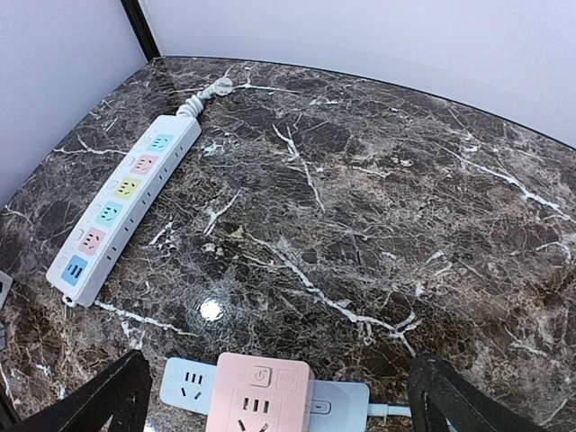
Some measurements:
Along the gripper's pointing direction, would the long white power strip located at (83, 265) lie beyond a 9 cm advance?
yes
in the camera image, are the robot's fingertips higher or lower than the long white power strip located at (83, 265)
lower
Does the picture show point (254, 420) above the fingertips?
no
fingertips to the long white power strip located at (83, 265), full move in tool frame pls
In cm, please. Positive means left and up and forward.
23.2, -9.7, 19.2
